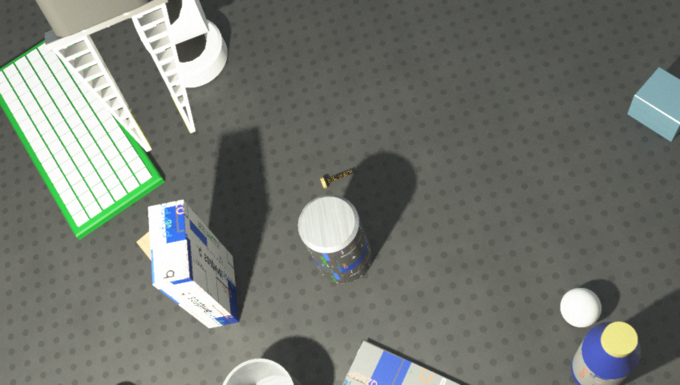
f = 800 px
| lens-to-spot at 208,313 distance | 35 inches |
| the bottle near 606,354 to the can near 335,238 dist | 11 inches |
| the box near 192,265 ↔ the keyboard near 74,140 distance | 14 inches |
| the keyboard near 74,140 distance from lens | 42 inches |
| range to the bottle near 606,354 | 29 inches |
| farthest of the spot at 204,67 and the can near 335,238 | the spot at 204,67 |
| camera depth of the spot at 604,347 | 29 inches |
